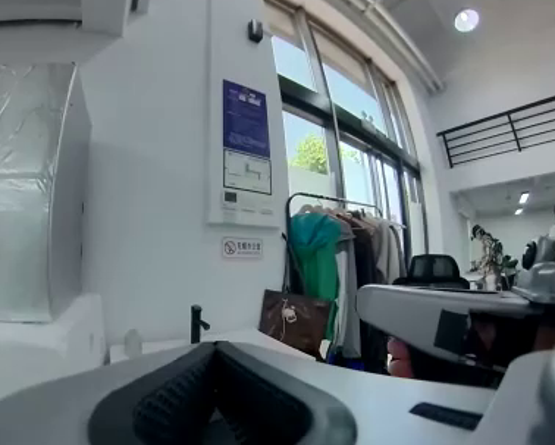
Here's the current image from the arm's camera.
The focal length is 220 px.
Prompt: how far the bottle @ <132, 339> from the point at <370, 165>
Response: 3131 mm.

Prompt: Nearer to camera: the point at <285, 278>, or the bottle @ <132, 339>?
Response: The bottle @ <132, 339>.

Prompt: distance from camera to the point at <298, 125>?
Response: 2178 mm.

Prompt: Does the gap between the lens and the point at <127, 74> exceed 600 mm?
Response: Yes.

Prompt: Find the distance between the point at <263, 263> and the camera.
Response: 1217 mm.

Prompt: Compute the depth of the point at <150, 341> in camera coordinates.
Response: 774 mm.

